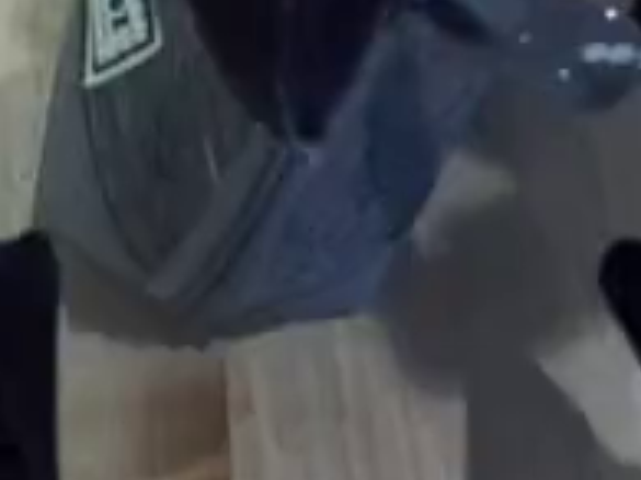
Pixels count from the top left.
* **true distance point (481,129) to point (281,452) (centimetres):** 9.4
* **measured depth of point (106,67) (centimetres):** 23.3
* **depth at point (419,41) (centimetres):** 20.6
* **est. distance point (162,179) to point (419,41) (centimetres):** 5.2
* **camera depth of point (162,179) (centimetres):** 22.1
